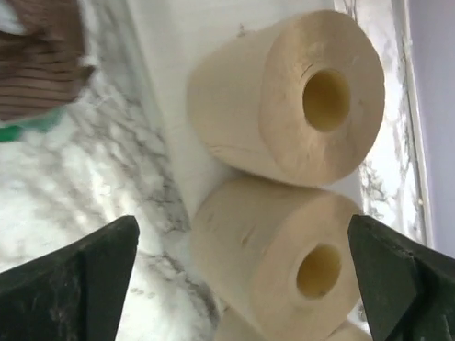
Between the marble located at (40, 191) and the tan roll located at (288, 99), what's closest to the camera? -> the tan roll
Estimate the tan roll located at (288, 99)'s real width, not how big it looks in the image. A rough figure will do. Say it as you would aloud. -> one hundred forty-seven millimetres
Determine the distance from the marble located at (40, 191) to the tan roll located at (288, 99). A rough figure will do. Say it as you would aloud. -> two hundred twenty-nine millimetres
